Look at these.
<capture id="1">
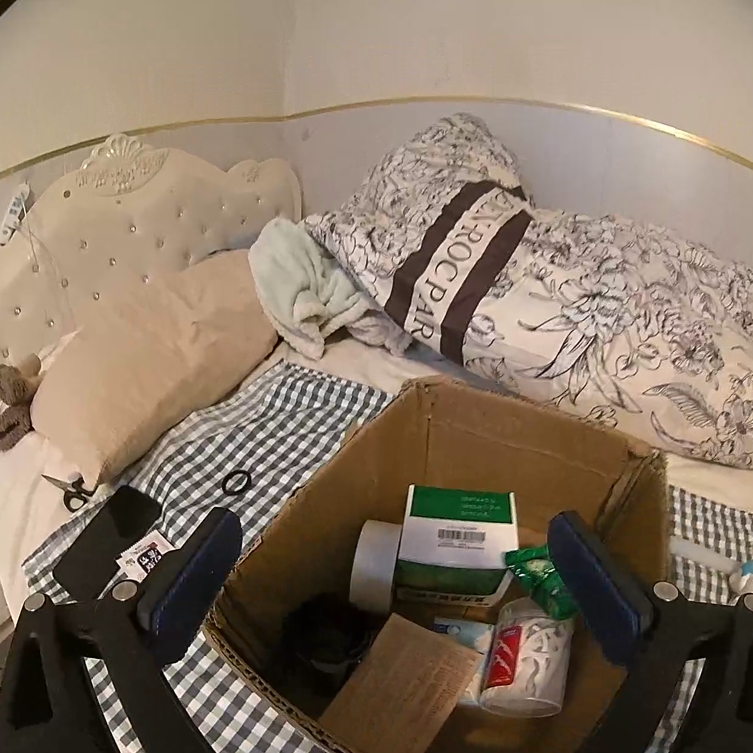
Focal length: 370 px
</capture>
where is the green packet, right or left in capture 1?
Right
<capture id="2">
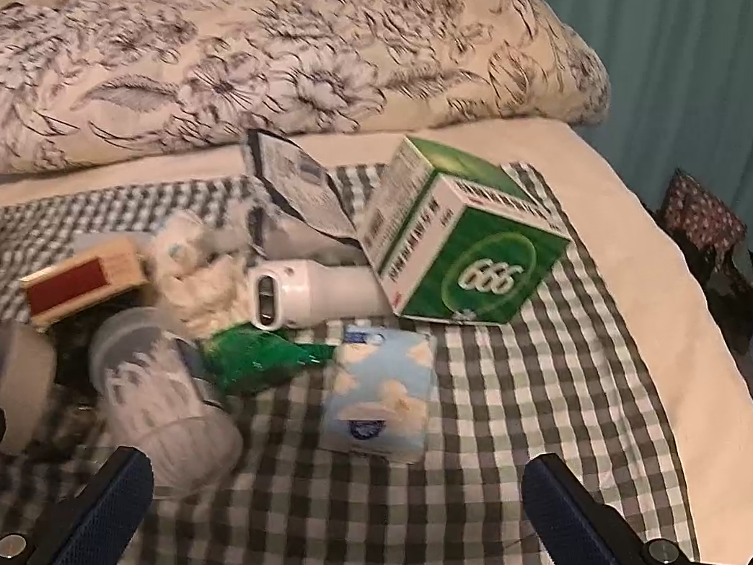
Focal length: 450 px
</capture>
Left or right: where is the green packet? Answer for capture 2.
Left
